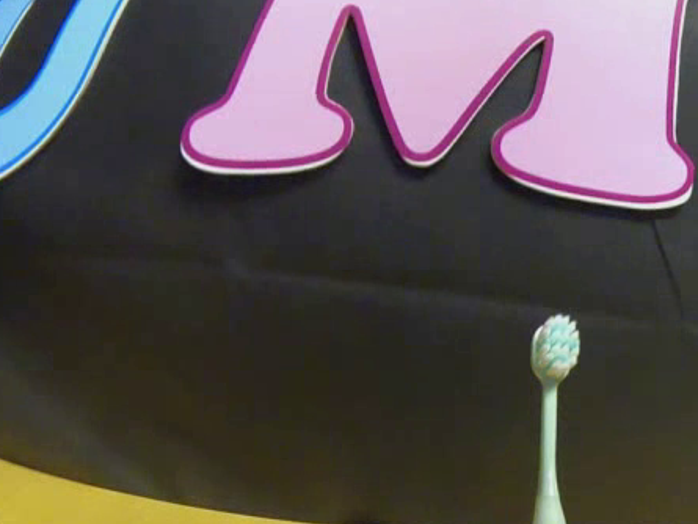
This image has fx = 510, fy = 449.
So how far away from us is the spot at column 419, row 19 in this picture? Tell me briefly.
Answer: Close to 32.7cm.
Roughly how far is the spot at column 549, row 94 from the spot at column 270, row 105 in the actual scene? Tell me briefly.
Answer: It comes to 19.1cm.
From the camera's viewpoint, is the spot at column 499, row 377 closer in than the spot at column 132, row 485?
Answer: Yep.
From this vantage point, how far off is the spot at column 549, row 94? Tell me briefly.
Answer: Looks like 31.6cm.
